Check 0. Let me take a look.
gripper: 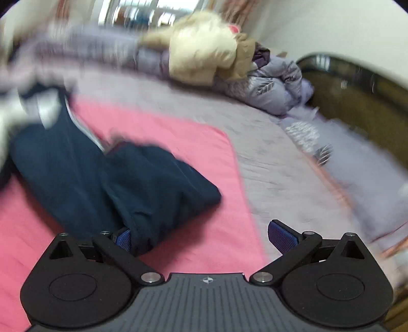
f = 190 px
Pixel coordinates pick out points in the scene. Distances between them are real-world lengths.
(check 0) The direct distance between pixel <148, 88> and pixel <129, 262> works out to twenty-eight inches.
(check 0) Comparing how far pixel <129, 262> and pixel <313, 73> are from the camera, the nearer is pixel <129, 262>.
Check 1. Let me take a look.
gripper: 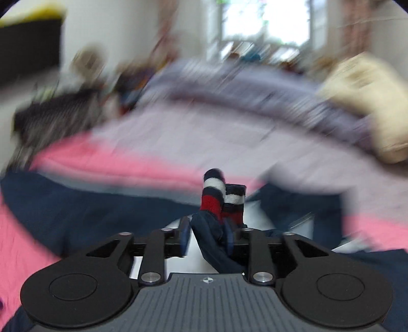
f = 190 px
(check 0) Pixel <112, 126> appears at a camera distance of fourteen inches.
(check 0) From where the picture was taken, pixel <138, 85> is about twenty-five inches away.
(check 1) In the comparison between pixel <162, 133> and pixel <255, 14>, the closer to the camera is pixel <162, 133>.
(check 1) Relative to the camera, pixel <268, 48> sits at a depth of eighty-eight inches.
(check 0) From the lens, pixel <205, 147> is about sixteen inches away.
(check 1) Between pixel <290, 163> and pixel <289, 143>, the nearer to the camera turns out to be pixel <290, 163>.
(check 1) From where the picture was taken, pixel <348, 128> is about twenty-two inches away.
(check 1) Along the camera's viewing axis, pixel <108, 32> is fifty-six inches out.
